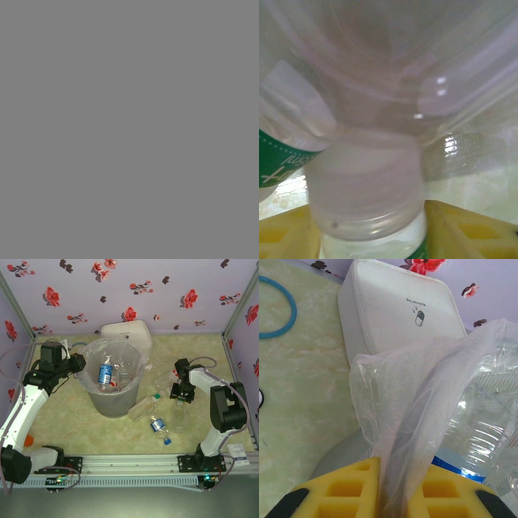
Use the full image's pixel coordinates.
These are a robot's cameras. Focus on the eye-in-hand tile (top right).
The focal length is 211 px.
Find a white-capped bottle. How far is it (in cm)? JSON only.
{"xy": [365, 183], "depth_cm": 8.0}
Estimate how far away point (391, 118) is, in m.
0.092
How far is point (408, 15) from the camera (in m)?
0.076
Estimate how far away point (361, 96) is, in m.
0.088
